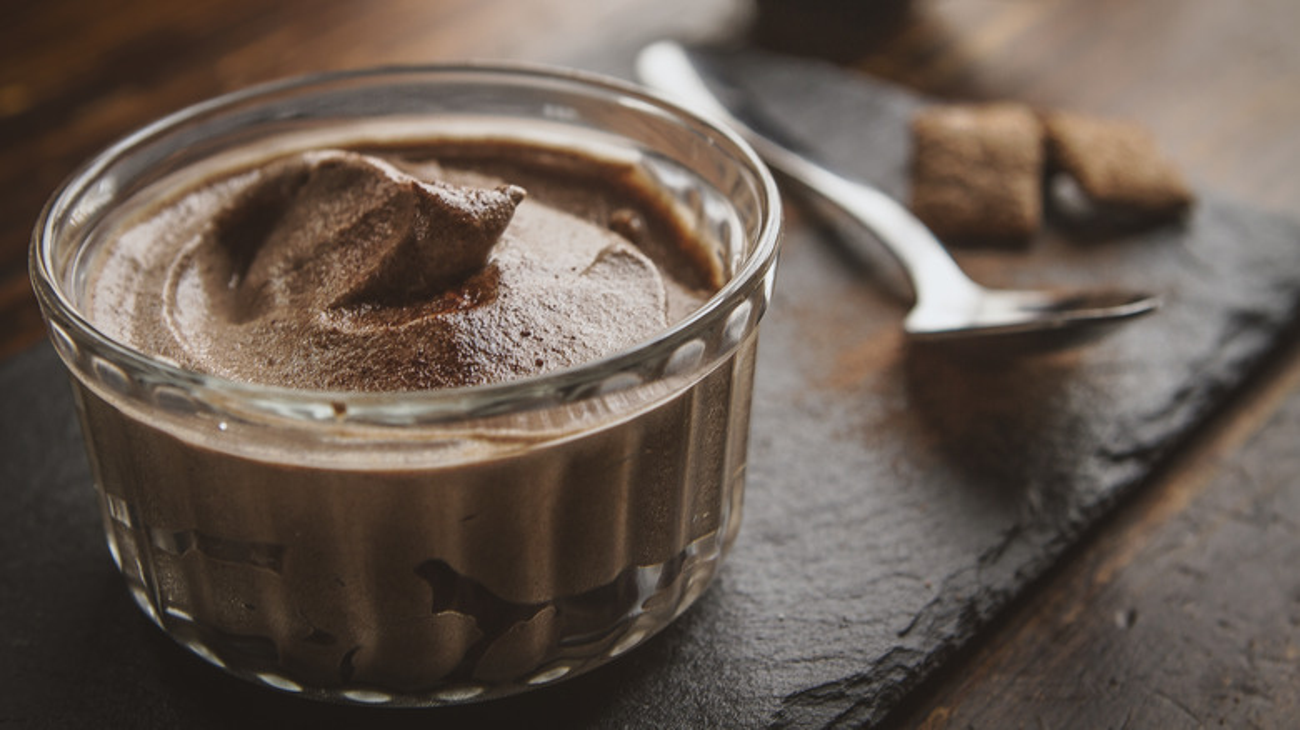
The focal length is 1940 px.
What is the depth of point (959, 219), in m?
0.341
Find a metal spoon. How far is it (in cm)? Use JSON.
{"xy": [912, 242], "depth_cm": 33.3}
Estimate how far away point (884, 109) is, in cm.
38.3
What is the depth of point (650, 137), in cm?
28.2
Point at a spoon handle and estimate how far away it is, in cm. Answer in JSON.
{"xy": [820, 182], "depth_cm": 34.6}
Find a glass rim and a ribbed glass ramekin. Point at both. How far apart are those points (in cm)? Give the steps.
Glass rim: pixel (462, 395), depth ≈ 21.7 cm
Ribbed glass ramekin: pixel (422, 470), depth ≈ 22.5 cm
Difference in the image plane ≈ 1.0 cm
Depth difference = 22.5 - 21.7 = 0.8 cm
Straight-line distance = sqrt(difference in the image plane^2 + depth difference^2) = sqrt(1.0^2 + 0.8^2) = 1.3 cm
